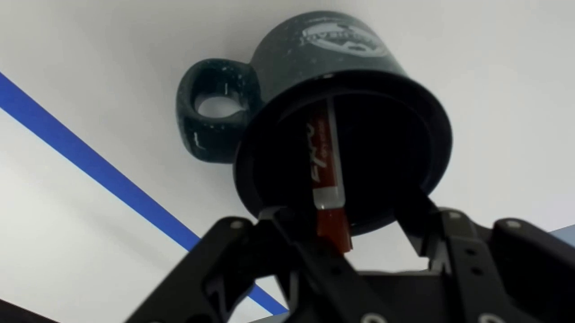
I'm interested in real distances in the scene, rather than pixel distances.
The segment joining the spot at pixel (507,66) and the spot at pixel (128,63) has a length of 25 cm.
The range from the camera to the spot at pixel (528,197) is 32 cm.
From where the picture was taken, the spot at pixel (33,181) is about 27 cm away.
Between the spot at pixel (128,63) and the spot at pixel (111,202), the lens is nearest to the spot at pixel (128,63).
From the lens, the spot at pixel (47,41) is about 20 cm away.
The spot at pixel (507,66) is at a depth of 22 cm.
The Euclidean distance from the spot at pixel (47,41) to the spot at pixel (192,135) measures 12 cm.
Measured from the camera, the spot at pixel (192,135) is 15 cm away.
